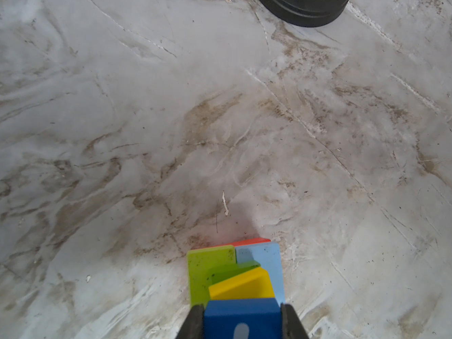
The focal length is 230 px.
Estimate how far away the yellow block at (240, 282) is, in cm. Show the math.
Physical size ≈ 2.9 cm
Endpoints: (214, 284), (270, 281)
Apparent size = √((270 − 214)² + (284 − 281)²) = 56 px
Depth = focal length × physical size ÷ apparent size = 230 × 2.9 ÷ 56 = 11.9 cm
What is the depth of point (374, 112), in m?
0.236
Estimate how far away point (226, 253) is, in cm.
14.3
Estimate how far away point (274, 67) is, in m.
0.220
